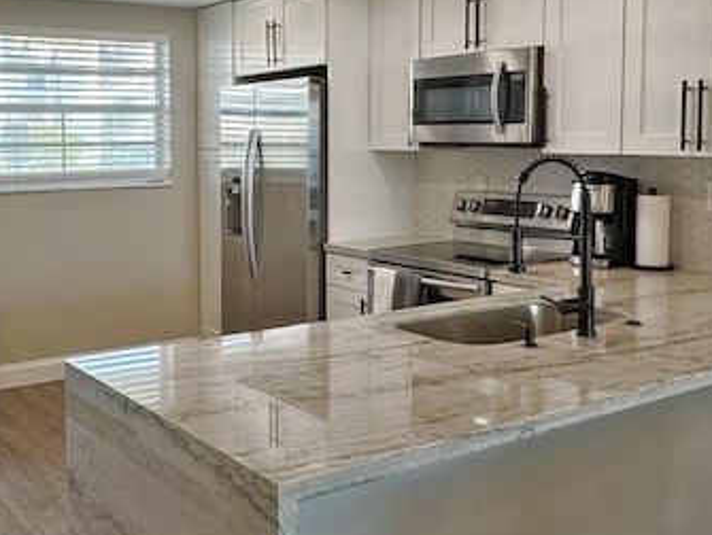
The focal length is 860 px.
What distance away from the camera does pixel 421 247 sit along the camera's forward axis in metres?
4.33

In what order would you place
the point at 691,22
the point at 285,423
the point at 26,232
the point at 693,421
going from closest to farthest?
the point at 285,423 < the point at 693,421 < the point at 691,22 < the point at 26,232

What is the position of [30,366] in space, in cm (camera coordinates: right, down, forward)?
(-196, 60, 508)

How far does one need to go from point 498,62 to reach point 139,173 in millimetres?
2545

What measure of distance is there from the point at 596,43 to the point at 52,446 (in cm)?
306

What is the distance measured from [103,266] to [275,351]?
3417 millimetres

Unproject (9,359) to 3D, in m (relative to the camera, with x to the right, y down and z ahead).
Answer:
(-2.08, 0.56, 5.04)

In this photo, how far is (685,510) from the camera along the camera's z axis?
2564 mm

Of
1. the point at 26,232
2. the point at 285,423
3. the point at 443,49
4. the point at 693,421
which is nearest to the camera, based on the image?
the point at 285,423

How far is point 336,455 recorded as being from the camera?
1.53m

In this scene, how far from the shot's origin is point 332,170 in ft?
14.7

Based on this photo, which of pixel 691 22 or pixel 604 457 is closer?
pixel 604 457

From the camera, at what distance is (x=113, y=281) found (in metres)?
5.37

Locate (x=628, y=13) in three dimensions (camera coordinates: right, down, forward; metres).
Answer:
(1.05, -1.00, 3.45)

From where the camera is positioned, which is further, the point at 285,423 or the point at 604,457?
the point at 604,457

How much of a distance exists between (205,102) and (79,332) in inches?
65.6

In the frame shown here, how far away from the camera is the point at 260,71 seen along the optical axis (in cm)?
489

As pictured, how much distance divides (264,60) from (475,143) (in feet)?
4.80

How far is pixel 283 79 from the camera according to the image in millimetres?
4646

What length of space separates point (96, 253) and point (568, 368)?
381 centimetres

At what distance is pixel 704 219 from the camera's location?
3.66m

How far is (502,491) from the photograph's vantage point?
2.10 metres

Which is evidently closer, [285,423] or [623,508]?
[285,423]
